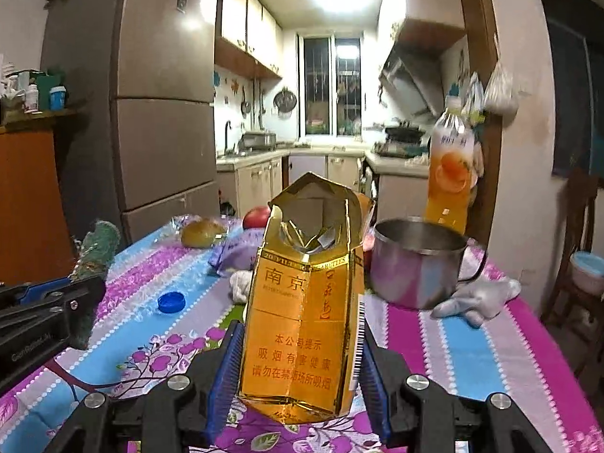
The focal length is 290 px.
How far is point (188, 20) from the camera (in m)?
0.81
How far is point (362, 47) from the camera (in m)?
2.79
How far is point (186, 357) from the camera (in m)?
0.29
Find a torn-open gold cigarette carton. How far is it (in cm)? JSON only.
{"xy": [306, 303], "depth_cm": 11.8}
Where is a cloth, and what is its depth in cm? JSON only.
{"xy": [97, 242], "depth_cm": 17.2}
